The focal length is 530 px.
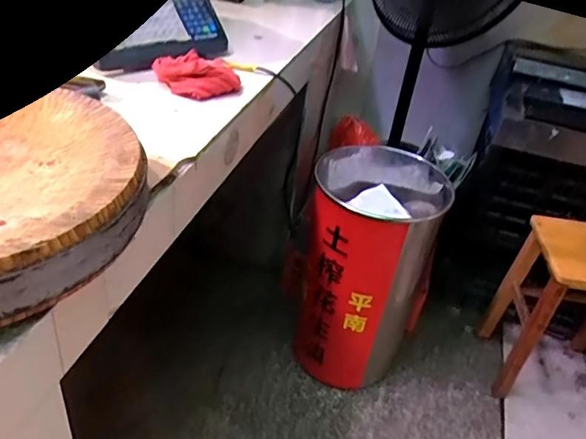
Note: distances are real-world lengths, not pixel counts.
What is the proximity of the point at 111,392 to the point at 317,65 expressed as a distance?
0.866 m

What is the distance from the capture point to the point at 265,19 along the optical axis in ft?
4.403

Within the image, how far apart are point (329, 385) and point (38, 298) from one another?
3.348 ft

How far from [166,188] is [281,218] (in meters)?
0.752

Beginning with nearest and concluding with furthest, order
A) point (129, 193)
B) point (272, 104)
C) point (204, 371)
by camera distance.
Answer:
point (129, 193)
point (272, 104)
point (204, 371)

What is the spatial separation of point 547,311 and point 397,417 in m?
0.448

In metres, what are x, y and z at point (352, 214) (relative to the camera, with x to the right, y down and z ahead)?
(0.117, -0.010, 1.051)

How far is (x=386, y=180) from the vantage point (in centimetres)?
128.6

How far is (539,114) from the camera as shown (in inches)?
43.43

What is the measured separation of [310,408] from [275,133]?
2.280 feet

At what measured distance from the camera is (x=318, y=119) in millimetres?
1408

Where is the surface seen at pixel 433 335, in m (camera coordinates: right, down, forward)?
(0.394, 0.326, 1.491)

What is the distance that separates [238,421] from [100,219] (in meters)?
0.915

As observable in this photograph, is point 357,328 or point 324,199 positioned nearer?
point 324,199

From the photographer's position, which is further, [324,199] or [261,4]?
[261,4]

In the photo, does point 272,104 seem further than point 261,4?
No

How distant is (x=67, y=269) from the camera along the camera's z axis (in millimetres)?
482

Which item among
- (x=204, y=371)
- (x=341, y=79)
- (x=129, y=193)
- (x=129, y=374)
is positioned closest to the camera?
(x=129, y=193)

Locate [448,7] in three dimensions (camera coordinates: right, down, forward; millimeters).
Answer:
(349, -477, 1196)

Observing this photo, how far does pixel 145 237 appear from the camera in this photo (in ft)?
2.181

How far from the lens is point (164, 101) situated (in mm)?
831

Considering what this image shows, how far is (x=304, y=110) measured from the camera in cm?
130.2

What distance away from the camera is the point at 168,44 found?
36.40 inches
